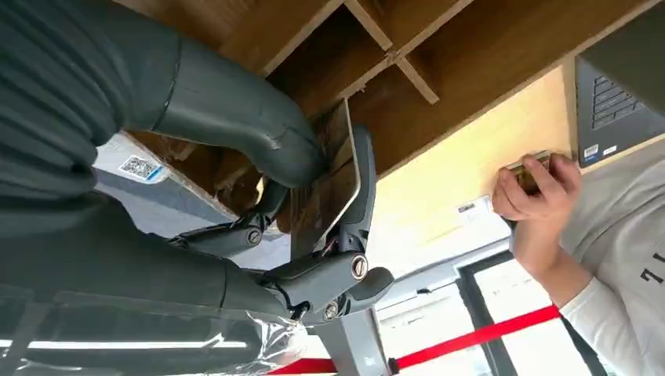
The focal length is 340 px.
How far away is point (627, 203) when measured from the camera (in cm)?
68.2

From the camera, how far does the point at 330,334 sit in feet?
3.972

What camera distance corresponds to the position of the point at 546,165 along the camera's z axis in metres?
0.446

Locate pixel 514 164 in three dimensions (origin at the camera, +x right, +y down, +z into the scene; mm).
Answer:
(240, -34, 445)

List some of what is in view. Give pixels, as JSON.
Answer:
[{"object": "thin glossy card", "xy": [330, 184]}, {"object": "box", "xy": [438, 54]}]

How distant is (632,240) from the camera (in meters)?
0.652

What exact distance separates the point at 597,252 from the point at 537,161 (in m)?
0.453

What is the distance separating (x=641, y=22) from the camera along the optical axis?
22.6 cm

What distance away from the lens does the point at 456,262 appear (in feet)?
10.373

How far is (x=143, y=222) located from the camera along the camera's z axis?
1.688 m

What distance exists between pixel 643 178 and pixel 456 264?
264.5cm

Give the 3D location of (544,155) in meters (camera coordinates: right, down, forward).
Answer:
(0.276, -0.046, 0.440)

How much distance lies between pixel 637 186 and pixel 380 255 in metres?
0.546

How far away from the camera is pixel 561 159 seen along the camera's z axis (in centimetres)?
42.9
